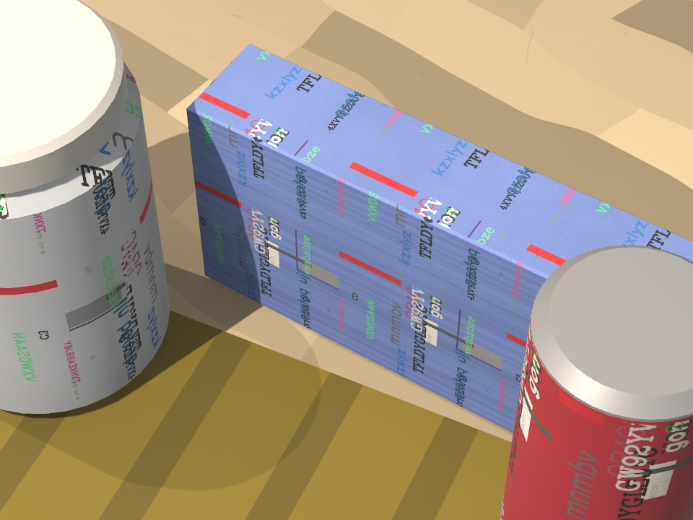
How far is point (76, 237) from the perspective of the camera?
46.1 cm

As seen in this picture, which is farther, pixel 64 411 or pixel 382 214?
pixel 64 411

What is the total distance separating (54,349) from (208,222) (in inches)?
2.90

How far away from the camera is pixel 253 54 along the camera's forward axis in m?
0.512

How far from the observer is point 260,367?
21.23 inches

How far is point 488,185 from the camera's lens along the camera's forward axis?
47.6cm

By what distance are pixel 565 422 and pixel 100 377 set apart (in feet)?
0.609

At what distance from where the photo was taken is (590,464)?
1.285 feet

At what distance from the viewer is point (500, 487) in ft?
1.672

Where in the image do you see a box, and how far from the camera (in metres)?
(386, 227), 0.482 metres

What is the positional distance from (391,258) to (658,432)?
5.38 inches

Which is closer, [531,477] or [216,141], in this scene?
[531,477]

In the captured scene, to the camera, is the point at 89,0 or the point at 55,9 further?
the point at 89,0

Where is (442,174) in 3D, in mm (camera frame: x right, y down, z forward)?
(29, -26, 479)

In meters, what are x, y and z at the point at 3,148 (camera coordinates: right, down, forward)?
(-0.094, -0.031, 0.434)

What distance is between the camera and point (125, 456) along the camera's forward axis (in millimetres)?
517

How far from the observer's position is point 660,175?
0.596 m

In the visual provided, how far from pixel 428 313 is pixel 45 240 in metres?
0.123
